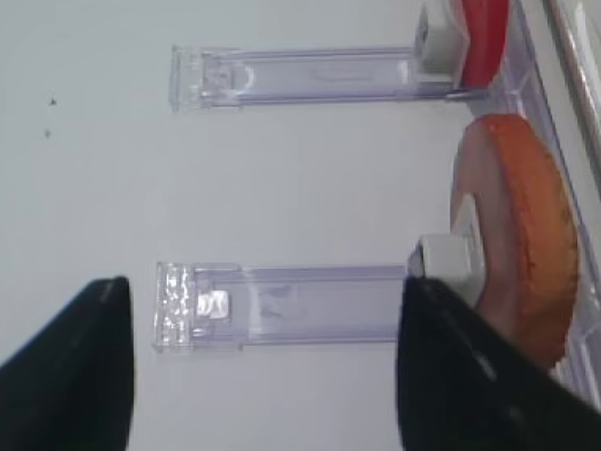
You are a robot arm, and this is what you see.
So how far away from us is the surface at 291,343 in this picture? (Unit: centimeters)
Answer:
33.9 cm
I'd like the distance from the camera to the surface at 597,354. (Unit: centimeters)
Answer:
31.5 cm
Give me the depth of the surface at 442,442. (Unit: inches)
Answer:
4.1 in
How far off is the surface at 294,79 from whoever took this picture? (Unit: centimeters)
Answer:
40.7 cm
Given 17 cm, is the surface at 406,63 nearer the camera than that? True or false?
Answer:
false
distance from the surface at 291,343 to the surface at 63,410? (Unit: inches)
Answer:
10.2 in
